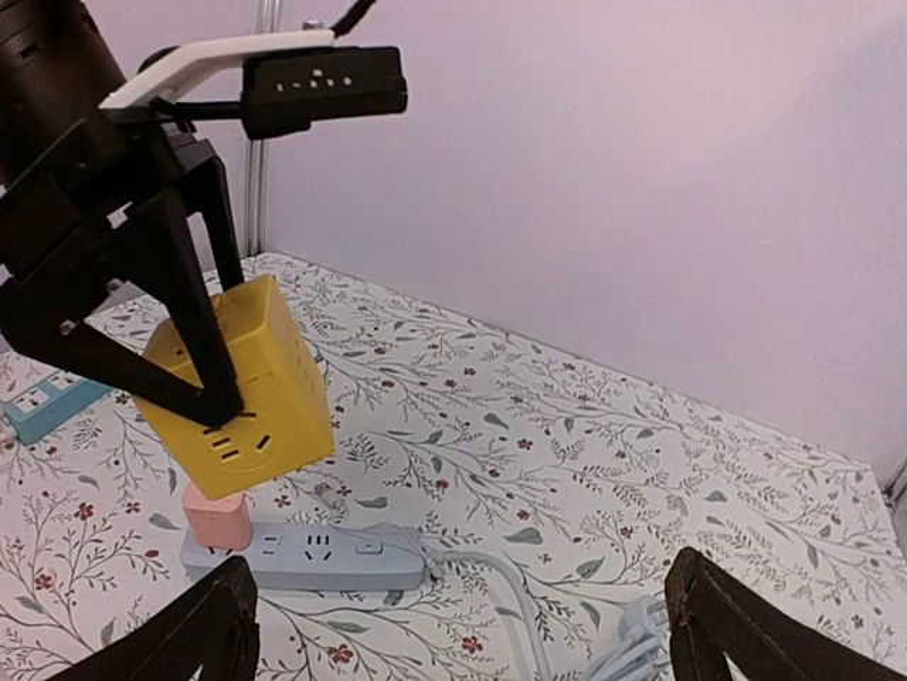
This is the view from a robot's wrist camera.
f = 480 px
To crop the power strip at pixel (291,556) out of the photo while keeping the yellow plug at pixel (278,436), which edge should you trim from: top or bottom?
Answer:
bottom
Going from the top of the image toward the bottom, which do you get to later: the yellow plug at pixel (278,436) or the power strip?
Answer:
the power strip
To tow the pink plug at pixel (218,524) toward the nearer side edge of the picture, do you pull it right?
Answer:
no
Mirror this picture across its vertical midline: is the power strip now left or right of centre?
Answer:
right
